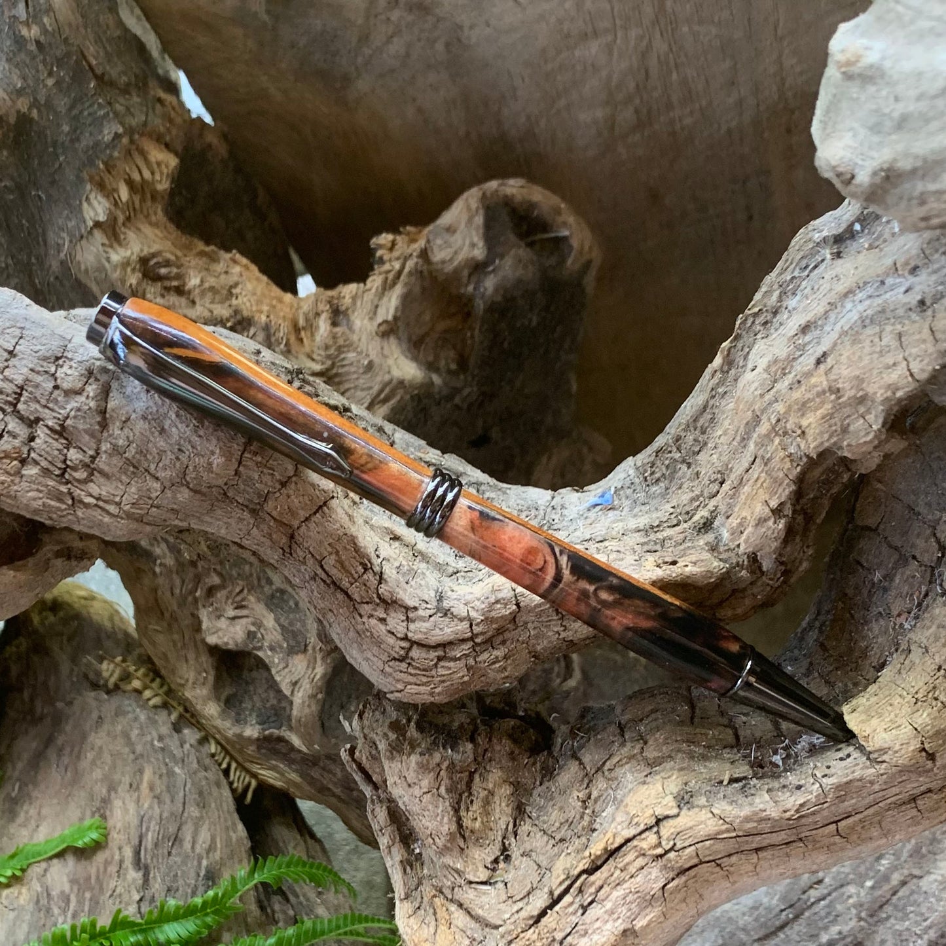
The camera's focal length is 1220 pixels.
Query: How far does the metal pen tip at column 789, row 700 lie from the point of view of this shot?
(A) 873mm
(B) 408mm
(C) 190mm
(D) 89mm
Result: (C)
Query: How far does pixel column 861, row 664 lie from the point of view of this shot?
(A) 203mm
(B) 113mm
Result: (A)
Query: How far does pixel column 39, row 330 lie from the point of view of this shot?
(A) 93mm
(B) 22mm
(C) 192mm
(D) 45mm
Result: (C)
